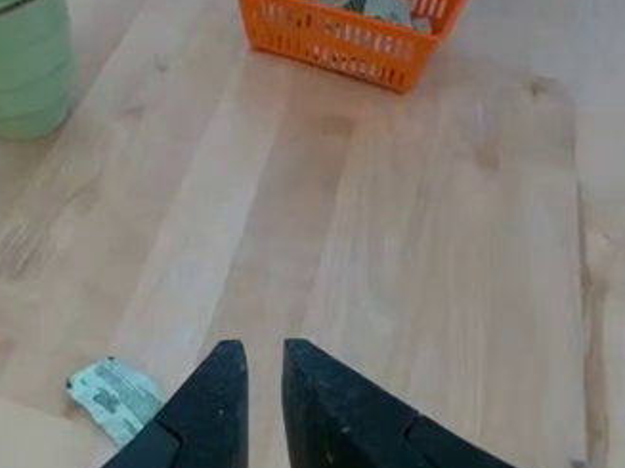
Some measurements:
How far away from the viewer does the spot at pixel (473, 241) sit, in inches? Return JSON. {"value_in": 14.7}
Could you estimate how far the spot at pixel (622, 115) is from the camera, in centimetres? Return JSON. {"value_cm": 45.4}
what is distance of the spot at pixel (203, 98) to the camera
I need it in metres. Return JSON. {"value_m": 0.428}
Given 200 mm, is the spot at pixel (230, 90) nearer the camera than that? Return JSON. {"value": false}
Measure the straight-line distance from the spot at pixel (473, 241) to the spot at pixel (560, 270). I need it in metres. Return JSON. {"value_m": 0.048}
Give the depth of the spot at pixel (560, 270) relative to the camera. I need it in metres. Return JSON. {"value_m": 0.367}
